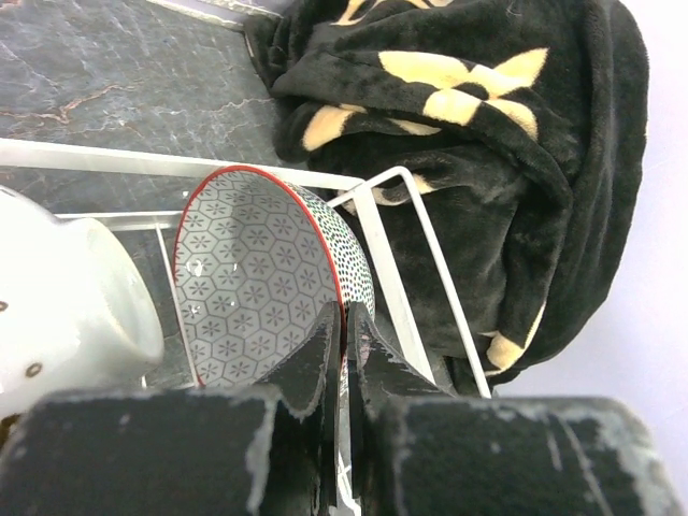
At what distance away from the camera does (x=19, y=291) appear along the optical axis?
0.088 meters

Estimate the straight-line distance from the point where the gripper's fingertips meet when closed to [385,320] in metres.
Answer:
0.275

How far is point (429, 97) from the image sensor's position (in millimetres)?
306

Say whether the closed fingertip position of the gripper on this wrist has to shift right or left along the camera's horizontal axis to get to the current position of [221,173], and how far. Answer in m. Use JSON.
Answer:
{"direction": "left", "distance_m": 0.051}

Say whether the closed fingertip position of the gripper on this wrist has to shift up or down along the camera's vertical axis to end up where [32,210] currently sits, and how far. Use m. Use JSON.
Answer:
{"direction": "up", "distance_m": 0.031}

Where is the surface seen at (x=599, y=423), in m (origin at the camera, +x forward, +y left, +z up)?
(0.032, -0.019, -0.013)

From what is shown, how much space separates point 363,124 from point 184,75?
0.474ft

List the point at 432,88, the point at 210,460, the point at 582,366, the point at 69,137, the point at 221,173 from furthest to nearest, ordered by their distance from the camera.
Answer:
the point at 582,366, the point at 432,88, the point at 69,137, the point at 221,173, the point at 210,460

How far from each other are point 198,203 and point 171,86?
17.4 cm

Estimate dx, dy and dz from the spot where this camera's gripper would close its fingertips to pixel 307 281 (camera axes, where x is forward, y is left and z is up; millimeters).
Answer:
(43, 17, 8)

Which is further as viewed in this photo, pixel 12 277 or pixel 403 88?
pixel 403 88

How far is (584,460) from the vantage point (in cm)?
3.1

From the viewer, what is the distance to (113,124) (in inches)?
10.44

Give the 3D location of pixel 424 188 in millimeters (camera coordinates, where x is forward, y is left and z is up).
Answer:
(309, -54, 50)

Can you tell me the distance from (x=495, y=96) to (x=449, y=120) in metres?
0.049

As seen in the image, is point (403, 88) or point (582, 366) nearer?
point (403, 88)

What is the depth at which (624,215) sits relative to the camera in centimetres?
36.9

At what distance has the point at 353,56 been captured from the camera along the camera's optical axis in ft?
1.108

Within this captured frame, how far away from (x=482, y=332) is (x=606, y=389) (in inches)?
11.34

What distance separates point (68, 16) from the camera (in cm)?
26.5

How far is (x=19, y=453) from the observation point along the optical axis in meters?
0.032

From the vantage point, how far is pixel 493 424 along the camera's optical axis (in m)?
0.032

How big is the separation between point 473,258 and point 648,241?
11.26 inches

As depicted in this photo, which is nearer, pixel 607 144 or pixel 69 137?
pixel 69 137

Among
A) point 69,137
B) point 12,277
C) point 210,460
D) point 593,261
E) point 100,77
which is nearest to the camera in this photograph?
point 210,460

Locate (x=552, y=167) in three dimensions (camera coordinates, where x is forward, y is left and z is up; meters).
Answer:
(0.303, -0.146, 0.065)

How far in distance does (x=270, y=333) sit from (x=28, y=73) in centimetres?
20.5
